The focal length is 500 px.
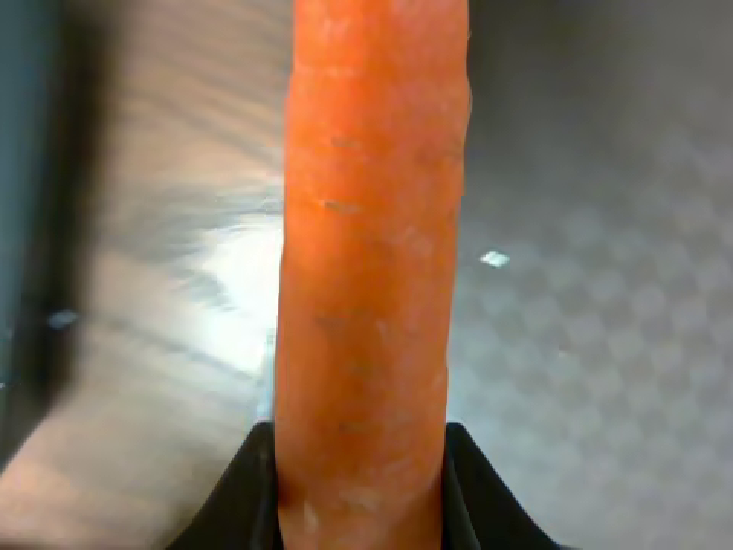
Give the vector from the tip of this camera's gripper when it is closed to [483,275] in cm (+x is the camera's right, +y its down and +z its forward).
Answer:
(4.3, -3.4, 8.5)

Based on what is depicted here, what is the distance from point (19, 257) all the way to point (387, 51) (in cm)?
17.2

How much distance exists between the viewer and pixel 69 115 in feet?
0.546

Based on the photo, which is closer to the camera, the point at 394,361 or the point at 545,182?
the point at 394,361

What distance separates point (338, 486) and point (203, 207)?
13.1 centimetres

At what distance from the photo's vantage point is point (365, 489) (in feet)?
0.219

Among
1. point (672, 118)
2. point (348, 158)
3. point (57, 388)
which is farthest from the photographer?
point (57, 388)

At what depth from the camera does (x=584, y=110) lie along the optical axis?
16.6 cm

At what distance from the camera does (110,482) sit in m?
0.204

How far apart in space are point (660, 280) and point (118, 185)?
19.8 centimetres

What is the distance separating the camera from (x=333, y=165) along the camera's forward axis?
0.065 metres

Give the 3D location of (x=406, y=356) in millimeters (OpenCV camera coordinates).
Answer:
(5, 11, 67)

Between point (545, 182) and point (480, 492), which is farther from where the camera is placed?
point (545, 182)

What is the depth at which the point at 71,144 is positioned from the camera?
0.554ft

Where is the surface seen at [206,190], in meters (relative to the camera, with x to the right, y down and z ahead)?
(-0.056, -0.030, 0.173)

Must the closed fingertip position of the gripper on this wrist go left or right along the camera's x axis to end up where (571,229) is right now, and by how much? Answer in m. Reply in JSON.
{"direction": "right", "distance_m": 0.074}

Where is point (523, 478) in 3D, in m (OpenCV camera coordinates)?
(0.065, 0.084, 0.204)

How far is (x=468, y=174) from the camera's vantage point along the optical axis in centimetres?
17.1

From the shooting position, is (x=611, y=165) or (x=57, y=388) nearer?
(x=611, y=165)

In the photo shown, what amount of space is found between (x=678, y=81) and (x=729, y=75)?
17 mm

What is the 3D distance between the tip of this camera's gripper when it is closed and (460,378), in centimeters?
10.3

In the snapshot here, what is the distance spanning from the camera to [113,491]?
0.673 ft

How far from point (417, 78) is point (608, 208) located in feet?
0.447

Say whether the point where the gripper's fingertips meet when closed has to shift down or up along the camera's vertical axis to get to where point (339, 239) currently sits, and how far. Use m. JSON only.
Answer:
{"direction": "up", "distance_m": 0.039}

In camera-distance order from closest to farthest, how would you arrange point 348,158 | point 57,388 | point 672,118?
point 348,158
point 672,118
point 57,388

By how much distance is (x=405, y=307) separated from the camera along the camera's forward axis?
0.066 m

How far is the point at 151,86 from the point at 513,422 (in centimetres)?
18.1
